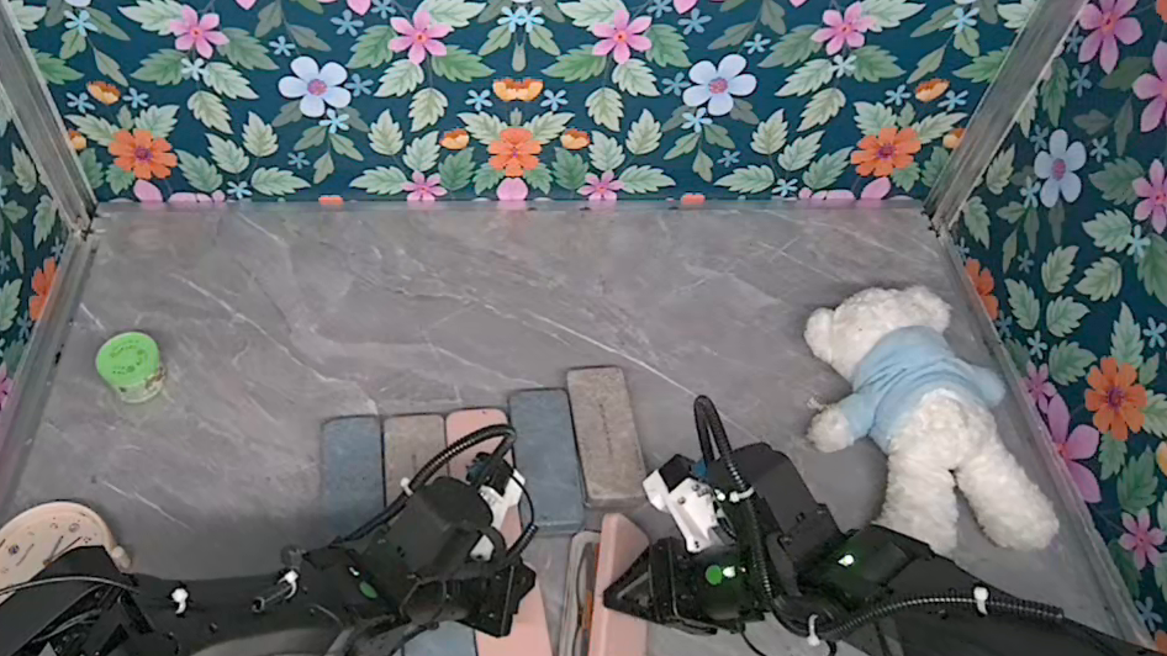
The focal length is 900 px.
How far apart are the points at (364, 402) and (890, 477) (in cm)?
56.5
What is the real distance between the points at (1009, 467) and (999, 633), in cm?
43.6
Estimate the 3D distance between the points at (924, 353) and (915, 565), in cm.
40.0
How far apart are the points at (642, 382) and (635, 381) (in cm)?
0.7
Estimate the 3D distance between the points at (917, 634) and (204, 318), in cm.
83.6
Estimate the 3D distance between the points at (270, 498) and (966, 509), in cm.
72.2
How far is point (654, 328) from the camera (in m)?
1.098
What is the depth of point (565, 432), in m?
0.971
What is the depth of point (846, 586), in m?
0.611
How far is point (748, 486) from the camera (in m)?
0.672
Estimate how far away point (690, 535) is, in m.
0.762
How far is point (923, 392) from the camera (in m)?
0.922
